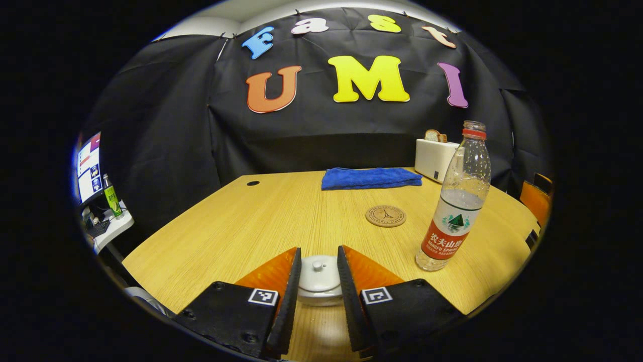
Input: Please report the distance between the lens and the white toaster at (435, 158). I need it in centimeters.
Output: Approx. 41.4 centimeters.
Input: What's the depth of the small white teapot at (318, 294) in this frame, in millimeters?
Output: Approx. 95 millimeters.
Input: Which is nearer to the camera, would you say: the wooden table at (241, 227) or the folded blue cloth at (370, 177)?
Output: The wooden table.
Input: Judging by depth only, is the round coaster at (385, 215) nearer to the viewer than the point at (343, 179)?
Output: Yes.
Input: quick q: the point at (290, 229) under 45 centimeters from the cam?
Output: Yes.
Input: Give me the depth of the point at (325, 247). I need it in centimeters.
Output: Approx. 22.7 centimeters.
